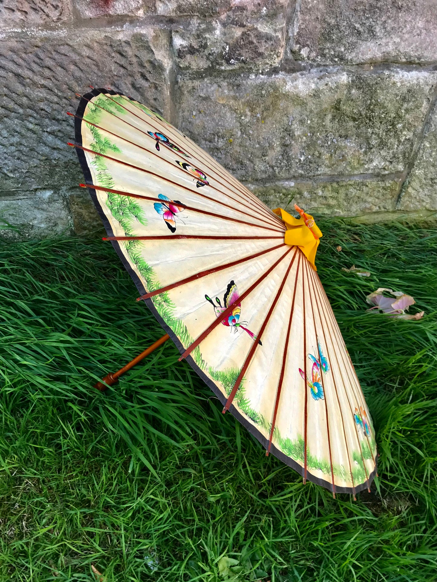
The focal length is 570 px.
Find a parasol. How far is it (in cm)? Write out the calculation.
Pixel: (229, 290)
Endpoints: (92, 92), (369, 487)
Span in the image = √((369 - 92)² + (487 - 92)²) = 482 px
Physical span ≈ 73.4 cm
Depth = focal length · physical span / span in the image = 570 · 73.4 / 482 = 86.8 cm
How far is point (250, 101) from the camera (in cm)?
142.9
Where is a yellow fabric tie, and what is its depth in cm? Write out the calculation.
Pixel: (301, 233)
Endpoints: (281, 208), (316, 270)
Span in the image = √((316 - 281)² + (270 - 208)²) = 71 px
Physical span ≈ 11.8 cm
Depth = focal length · physical span / span in the image = 570 · 11.8 / 71 = 94.7 cm
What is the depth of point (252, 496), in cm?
113.4
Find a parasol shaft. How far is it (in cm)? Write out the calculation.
Pixel: (128, 366)
Endpoints: (97, 389), (168, 335)
Span in the image = √((168 - 97)² + (389 - 335)²) = 89 px
Physical span ≈ 17.9 cm
Depth = focal length · physical span / span in the image = 570 · 17.9 / 89 = 114.6 cm
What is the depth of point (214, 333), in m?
0.82
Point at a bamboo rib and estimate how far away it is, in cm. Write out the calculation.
Pixel: (321, 381)
Endpoints: (301, 251), (334, 497)
Span in the image = √((334 - 301)² + (497 - 251)²) = 248 px
Physical span ≈ 38.6 cm
Depth = focal length · physical span / span in the image = 570 · 38.6 / 248 = 88.7 cm
